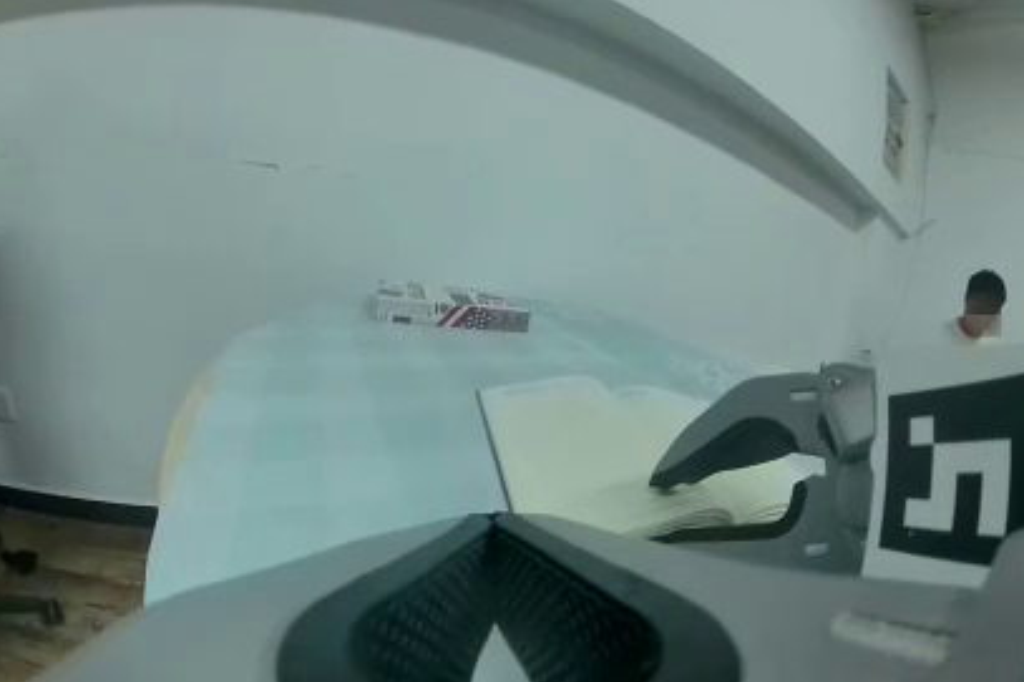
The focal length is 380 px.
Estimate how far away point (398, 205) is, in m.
0.82
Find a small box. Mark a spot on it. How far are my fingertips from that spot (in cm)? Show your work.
Where the fingertips would meet: at (500, 509), depth ≈ 11.0 cm
Small box: at (403, 300), depth ≈ 58.9 cm
Forward = object depth - fingertip depth = 58.9 - 11.0 = 47.9 cm
Right of the fingertips ≈ -11.9 cm
Down from the fingertips ≈ -10.7 cm
Straight-line distance = √(forward² + right² + down²) = √(47.9² + (-11.9)² + (-10.7)²) = 50.5 cm
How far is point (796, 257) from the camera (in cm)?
134.1
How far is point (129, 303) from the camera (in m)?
0.68
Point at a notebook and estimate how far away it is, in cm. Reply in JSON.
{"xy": [544, 431], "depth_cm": 31.9}
